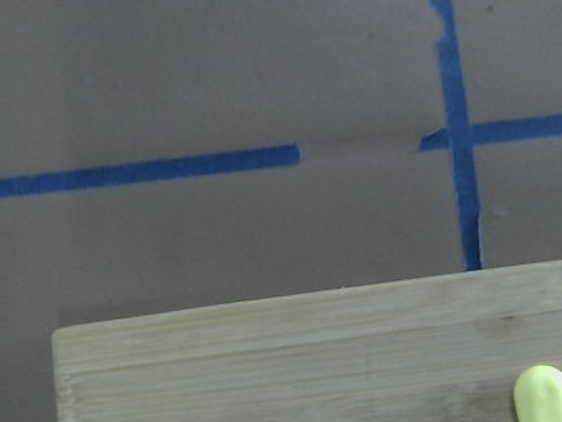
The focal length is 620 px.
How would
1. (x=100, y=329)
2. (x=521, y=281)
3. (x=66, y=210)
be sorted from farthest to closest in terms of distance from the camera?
(x=66, y=210) → (x=100, y=329) → (x=521, y=281)

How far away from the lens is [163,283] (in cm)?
29.0

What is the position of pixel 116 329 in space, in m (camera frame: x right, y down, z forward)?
(-0.071, 0.051, 0.275)

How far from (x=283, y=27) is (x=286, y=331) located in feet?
0.459

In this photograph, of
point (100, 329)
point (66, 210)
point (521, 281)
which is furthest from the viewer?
point (66, 210)

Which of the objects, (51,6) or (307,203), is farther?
(51,6)

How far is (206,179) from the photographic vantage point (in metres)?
0.290

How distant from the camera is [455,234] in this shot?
0.271m

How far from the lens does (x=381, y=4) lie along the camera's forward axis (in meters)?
0.282

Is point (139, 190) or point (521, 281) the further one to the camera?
point (139, 190)

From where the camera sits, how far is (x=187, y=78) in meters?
0.294

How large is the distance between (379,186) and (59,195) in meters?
0.152

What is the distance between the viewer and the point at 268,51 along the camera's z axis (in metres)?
0.289

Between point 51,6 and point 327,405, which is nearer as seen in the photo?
point 327,405

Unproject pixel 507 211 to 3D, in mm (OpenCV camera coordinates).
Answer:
(100, 0, 268)

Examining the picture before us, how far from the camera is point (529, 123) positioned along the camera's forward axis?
0.269 m

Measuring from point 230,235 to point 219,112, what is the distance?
5.8 centimetres

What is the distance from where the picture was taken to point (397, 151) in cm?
27.7

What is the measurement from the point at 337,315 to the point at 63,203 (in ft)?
0.463

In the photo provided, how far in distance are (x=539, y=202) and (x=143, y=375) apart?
18.8 cm

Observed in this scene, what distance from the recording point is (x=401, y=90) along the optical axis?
27.8 centimetres

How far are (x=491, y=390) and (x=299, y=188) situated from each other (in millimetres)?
117

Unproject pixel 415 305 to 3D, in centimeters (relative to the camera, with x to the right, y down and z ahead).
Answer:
(5.6, 3.9, 25.6)
